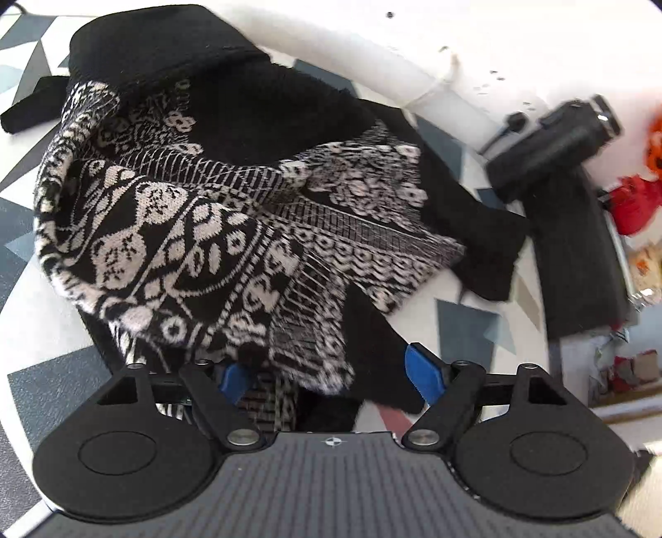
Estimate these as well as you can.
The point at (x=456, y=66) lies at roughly 31.4 centimeters from the camera.
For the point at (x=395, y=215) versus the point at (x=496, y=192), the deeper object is the point at (x=496, y=192).
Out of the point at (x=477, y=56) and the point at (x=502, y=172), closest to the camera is the point at (x=477, y=56).
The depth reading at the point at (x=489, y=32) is 25.4 centimeters.
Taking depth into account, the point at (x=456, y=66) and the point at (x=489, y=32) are 7.2 centimeters apart.
